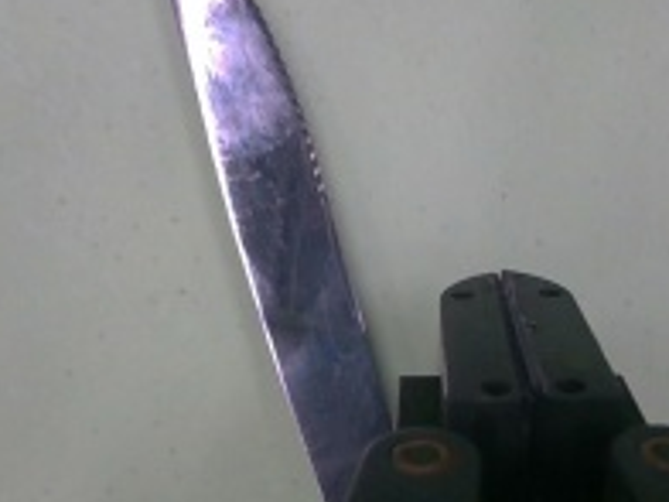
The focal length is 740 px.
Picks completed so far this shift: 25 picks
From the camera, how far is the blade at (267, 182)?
Approx. 13.0 cm
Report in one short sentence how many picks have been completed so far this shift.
25 picks have been completed so far this shift.
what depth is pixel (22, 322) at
Approx. 12.8 cm
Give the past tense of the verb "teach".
Taught
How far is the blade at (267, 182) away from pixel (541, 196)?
Approx. 4.8 cm
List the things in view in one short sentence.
A shiny metal knife and a black gripper are in view over a pale grey surface.
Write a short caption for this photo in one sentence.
A metal knife blade lies on a pale surface beside a black robotic gripper.
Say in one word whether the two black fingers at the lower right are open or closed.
Closed
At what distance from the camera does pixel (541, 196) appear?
Approx. 13.0 cm
